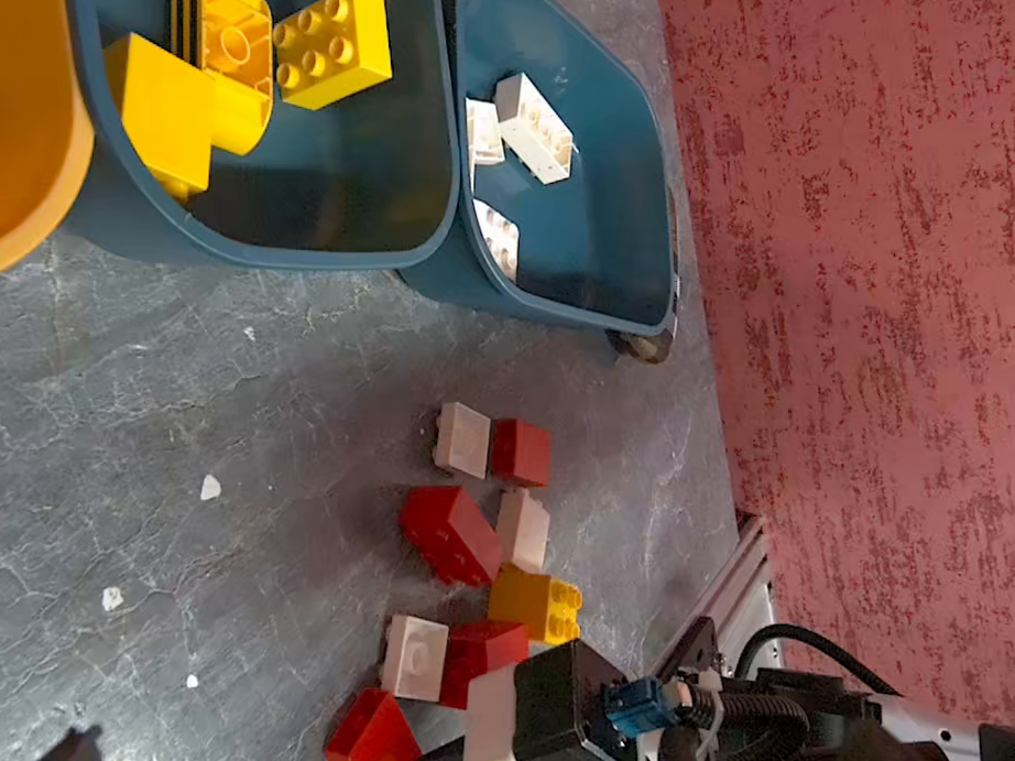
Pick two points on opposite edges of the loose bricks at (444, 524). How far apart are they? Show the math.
Real size ~ 5.7 cm
Edge pixels: (415, 488), (491, 584)
Size in pixels = sqrt((491 - 415)**2 + (584 - 488)**2) = 122 px
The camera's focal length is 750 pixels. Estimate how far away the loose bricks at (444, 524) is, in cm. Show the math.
Depth = focal length * real size / size in pixels = 750 * 5.7 / 122 = 35.0 cm
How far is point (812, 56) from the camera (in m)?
0.747
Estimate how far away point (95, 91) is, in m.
0.185
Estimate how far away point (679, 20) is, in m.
0.811
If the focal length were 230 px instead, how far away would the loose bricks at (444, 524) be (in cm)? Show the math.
Depth = focal length * real size / size in pixels = 230 * 5.7 / 122 = 10.7 cm
